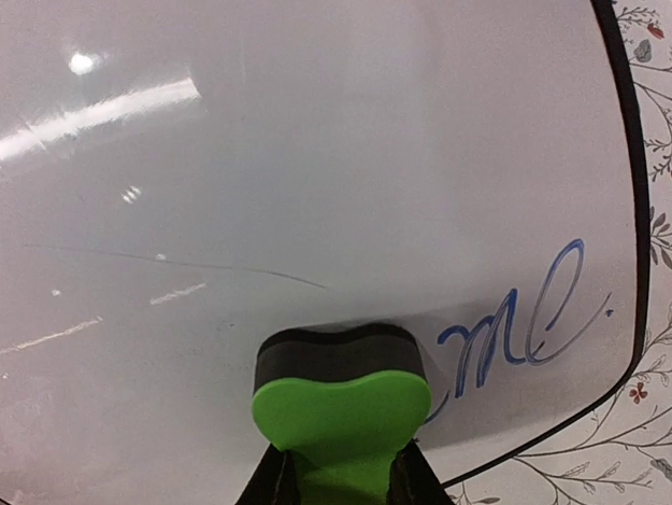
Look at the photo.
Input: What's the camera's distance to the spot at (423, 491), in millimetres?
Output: Roughly 63 mm.
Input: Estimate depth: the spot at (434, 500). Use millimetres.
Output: It's roughly 60 mm from the lens.
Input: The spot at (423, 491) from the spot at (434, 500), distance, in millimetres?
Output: approx 4 mm
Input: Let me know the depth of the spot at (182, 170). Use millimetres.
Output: It's 69 mm away.
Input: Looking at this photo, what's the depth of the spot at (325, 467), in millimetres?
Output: Approximately 78 mm.
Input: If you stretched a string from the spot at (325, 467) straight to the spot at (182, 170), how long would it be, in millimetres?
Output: It's about 74 mm.
